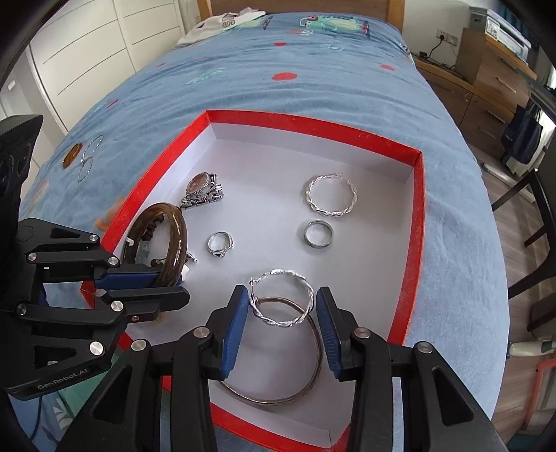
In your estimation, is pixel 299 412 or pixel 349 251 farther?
pixel 349 251

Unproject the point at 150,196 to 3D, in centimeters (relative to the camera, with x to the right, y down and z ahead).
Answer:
(-11.5, -3.5, 15.8)

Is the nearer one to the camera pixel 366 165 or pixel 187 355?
pixel 187 355

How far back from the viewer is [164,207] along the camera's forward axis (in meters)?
0.138

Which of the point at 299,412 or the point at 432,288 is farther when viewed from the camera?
the point at 432,288

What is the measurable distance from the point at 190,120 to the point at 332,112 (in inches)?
7.38

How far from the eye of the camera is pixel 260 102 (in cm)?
24.6

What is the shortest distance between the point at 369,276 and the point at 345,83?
0.321 metres

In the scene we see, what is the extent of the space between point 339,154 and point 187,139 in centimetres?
14.0

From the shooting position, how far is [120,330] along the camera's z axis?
3.00 inches

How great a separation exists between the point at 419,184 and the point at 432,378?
4.65 inches

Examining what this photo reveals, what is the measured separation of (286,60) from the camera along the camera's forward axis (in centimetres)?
36.7

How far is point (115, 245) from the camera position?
0.136 meters

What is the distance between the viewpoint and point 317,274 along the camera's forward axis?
0.134 meters

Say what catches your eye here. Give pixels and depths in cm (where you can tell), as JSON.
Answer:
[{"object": "red-rimmed tray", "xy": [418, 222], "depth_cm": 10.6}, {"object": "twisted silver hoop", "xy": [281, 299]}]

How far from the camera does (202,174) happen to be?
6.22 inches

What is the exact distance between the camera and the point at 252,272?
0.457 ft

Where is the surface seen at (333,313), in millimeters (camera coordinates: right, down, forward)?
(23, 35, 92)
